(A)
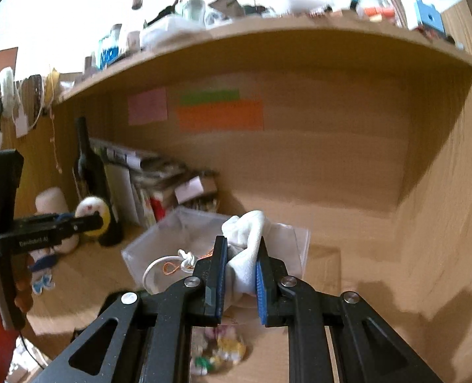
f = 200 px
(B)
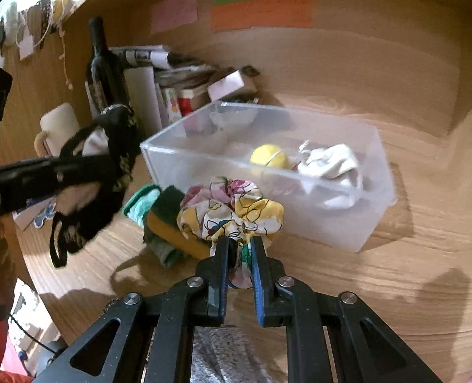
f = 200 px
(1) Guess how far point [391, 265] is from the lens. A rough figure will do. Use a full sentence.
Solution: The distance between the camera and point [391, 265] comes out to 147 millimeters.
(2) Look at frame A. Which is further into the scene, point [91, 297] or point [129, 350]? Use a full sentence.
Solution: For point [91, 297] versus point [129, 350], the deeper object is point [91, 297].
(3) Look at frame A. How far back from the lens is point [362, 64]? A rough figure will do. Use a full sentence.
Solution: Point [362, 64] appears at a camera distance of 231 millimeters.
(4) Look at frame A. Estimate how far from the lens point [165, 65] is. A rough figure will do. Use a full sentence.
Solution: Along the camera's viewing axis, point [165, 65] is 248 millimeters out.
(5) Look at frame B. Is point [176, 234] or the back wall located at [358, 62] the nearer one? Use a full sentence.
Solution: Between point [176, 234] and the back wall located at [358, 62], the one closer to the camera is point [176, 234].
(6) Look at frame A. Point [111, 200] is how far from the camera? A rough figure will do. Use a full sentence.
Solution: Measured from the camera, point [111, 200] is 387 millimeters away.
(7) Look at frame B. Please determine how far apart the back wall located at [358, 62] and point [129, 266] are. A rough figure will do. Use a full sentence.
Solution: Measured in 3D, the distance from the back wall located at [358, 62] to point [129, 266] is 460 millimeters.
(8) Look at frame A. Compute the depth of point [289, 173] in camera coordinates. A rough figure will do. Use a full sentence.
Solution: The distance from the camera to point [289, 173] is 420 millimeters.
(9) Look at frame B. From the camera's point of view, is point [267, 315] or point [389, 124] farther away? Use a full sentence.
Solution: Of point [389, 124] and point [267, 315], the camera is farther from point [389, 124].
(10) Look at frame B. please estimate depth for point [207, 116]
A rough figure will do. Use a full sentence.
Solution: Measured from the camera, point [207, 116] is 298 millimeters away.
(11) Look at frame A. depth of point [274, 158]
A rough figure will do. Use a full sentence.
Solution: The camera is separated from point [274, 158] by 419 millimeters.
